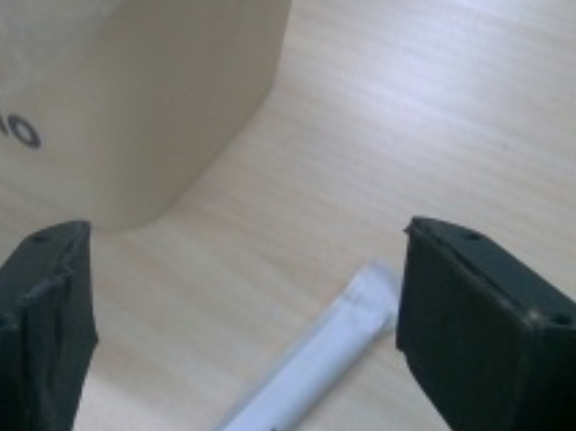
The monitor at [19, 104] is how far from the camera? I can't find the monitor in this picture.
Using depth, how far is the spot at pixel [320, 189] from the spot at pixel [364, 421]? 10.2 cm
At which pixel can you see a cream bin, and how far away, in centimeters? [162, 66], 18.7 cm
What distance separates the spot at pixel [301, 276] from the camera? 24.0 cm
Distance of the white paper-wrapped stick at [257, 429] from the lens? 19.0 cm
